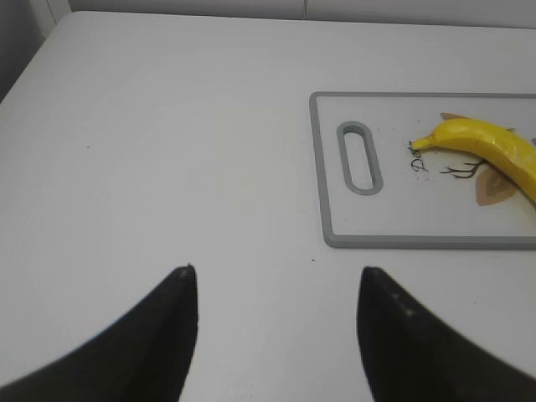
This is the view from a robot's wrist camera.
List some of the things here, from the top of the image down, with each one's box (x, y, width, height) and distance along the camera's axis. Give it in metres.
- white cutting board: [311, 93, 225, 156], 0.415 m
- yellow banana: [413, 118, 123, 84], 0.424 m

